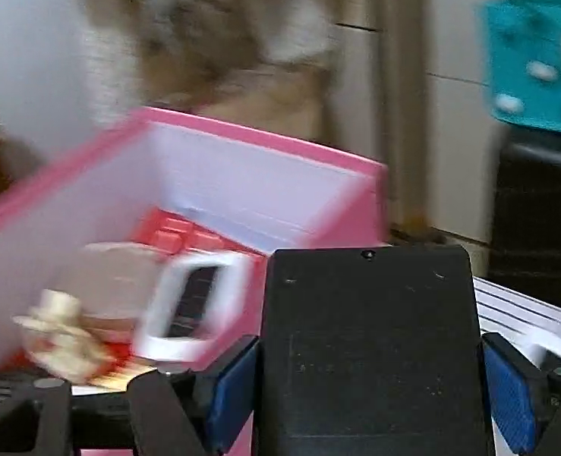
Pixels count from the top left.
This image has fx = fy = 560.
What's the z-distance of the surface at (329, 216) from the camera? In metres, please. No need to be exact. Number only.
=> 0.29
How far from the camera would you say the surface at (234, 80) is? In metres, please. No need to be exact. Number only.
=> 1.28
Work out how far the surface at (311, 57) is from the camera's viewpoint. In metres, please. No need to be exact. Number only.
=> 1.28
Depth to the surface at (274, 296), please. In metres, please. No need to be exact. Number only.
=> 0.13
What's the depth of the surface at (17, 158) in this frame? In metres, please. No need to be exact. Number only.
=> 1.53
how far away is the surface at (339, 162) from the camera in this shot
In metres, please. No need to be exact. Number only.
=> 0.33
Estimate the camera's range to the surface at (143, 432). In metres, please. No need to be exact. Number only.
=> 0.08
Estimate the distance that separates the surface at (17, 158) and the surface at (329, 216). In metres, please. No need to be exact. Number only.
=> 1.49
